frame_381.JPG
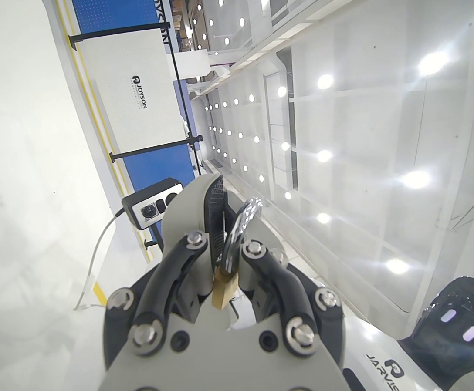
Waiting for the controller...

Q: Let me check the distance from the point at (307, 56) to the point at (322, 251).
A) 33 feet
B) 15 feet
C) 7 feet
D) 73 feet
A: B) 15 feet
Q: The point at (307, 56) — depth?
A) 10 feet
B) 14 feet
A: B) 14 feet
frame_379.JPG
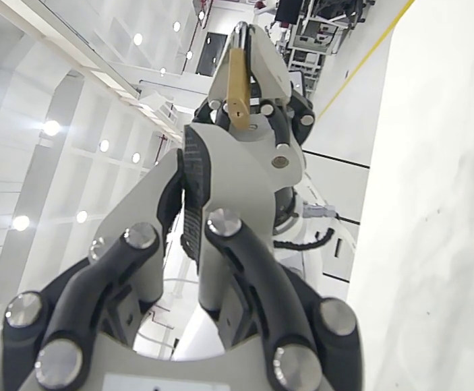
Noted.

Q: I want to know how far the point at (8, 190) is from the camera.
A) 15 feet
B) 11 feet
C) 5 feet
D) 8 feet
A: B) 11 feet
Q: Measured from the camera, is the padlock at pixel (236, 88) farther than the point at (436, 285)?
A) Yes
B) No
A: B) No
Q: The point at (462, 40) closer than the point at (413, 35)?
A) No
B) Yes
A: B) Yes
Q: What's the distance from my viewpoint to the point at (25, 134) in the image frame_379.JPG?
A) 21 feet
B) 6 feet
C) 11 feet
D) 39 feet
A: C) 11 feet
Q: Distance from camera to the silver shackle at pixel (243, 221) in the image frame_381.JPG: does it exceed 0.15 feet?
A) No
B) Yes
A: B) Yes
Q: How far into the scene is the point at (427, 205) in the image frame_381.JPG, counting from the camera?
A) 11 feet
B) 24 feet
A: A) 11 feet
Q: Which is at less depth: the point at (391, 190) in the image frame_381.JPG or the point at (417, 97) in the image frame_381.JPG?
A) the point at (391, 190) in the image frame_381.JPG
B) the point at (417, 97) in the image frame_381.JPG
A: B) the point at (417, 97) in the image frame_381.JPG
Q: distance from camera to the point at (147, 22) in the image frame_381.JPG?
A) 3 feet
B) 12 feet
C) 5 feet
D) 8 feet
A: D) 8 feet
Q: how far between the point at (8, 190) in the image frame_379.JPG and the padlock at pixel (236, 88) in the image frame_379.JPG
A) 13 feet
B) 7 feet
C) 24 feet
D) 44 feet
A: A) 13 feet
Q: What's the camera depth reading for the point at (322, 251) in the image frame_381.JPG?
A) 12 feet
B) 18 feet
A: B) 18 feet
